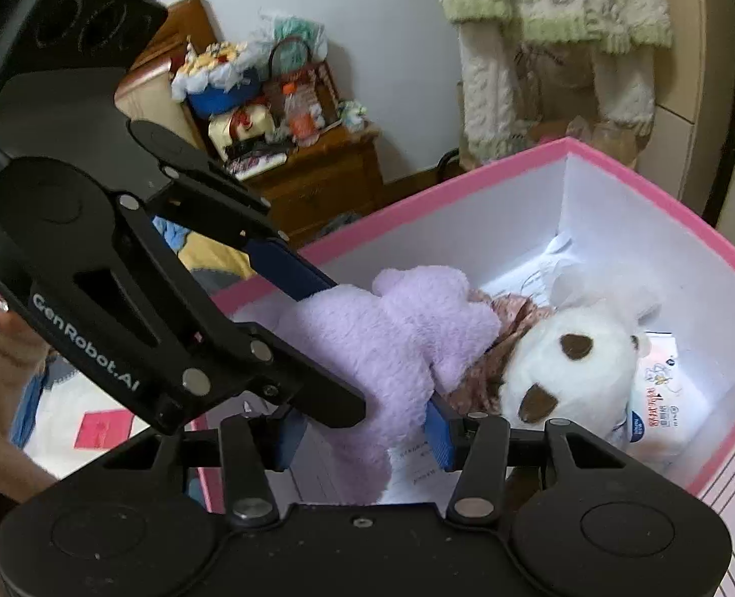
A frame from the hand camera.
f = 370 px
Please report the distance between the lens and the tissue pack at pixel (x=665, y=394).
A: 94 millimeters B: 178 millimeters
B: 178 millimeters
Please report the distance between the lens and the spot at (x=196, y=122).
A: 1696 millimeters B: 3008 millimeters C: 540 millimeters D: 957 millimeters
D: 957 millimeters
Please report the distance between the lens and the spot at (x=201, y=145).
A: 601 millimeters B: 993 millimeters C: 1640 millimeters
B: 993 millimeters
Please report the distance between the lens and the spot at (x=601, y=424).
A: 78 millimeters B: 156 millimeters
B: 156 millimeters
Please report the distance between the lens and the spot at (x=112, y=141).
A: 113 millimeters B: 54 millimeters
A: 113 millimeters
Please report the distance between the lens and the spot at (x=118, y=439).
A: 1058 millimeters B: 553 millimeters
B: 553 millimeters
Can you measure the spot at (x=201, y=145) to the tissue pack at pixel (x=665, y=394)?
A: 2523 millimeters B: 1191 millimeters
B: 1191 millimeters
